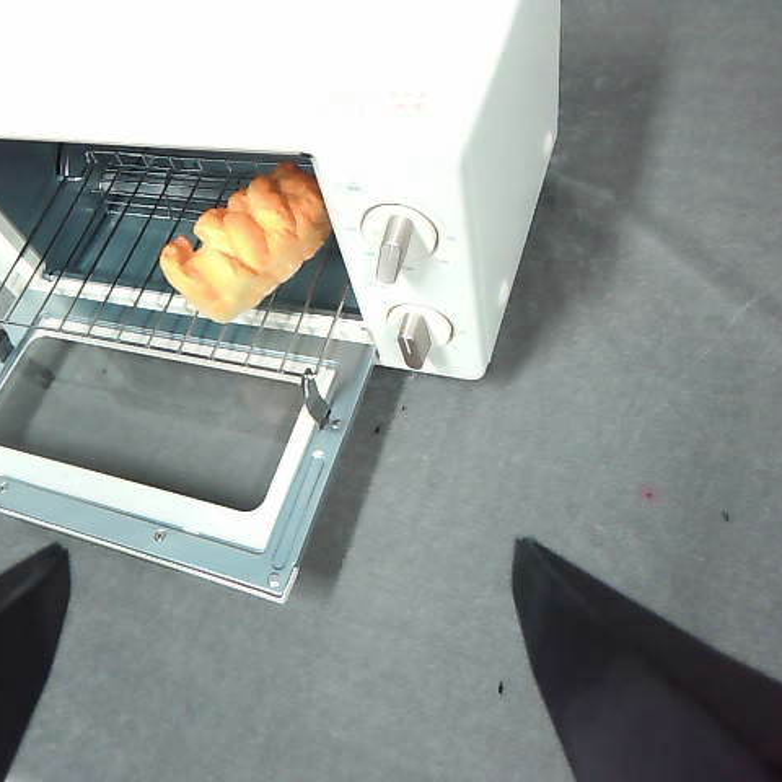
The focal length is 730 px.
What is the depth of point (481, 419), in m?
0.45
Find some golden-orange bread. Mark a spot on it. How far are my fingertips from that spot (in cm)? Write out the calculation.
Where the fingertips would meet: pixel (296, 565), depth ≈ 12.3 cm
Golden-orange bread: pixel (256, 240), depth ≈ 40.6 cm
Forward = object depth − fingertip depth = 40.6 − 12.3 = 28.3 cm
Right of the fingertips ≈ -2.0 cm
Down from the fingertips ≈ -11.2 cm
Total distance = √(forward² + right² + down²) = √(28.3² + (-2.0)² + (-11.2)²) = 30.5 cm
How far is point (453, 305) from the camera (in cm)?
37.8
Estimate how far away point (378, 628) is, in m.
0.40
